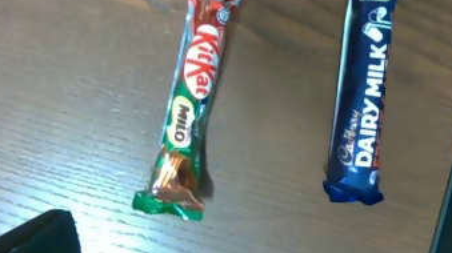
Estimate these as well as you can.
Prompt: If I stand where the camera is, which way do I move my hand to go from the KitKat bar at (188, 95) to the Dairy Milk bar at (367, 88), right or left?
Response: Right.

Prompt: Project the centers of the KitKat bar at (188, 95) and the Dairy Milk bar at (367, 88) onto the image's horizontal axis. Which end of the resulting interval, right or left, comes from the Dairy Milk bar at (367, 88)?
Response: Right.

